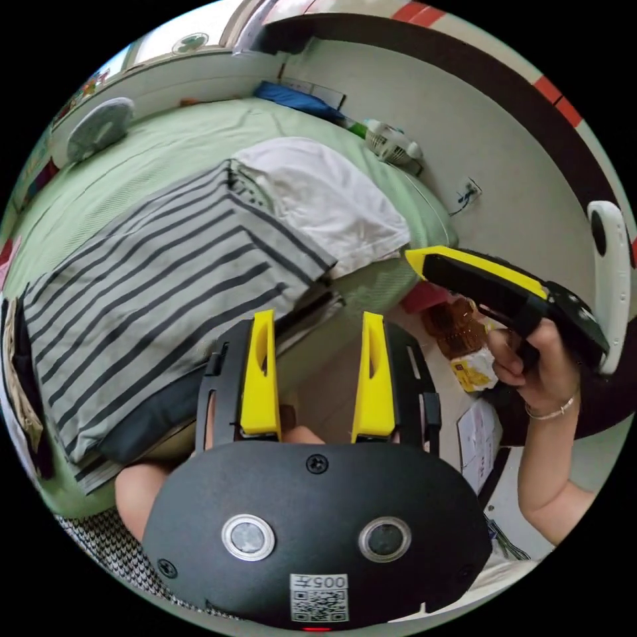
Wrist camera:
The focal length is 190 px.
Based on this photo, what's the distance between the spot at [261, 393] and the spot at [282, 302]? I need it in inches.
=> about 6.7 inches
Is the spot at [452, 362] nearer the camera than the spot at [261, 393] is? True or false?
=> false
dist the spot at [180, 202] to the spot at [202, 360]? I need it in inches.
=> about 10.8 inches
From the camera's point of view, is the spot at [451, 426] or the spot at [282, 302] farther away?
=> the spot at [451, 426]
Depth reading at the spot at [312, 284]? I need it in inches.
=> about 9.7 inches
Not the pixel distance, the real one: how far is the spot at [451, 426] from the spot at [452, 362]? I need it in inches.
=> about 16.4 inches
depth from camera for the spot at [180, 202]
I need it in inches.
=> about 8.9 inches
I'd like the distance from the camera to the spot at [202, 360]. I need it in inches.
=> about 7.3 inches
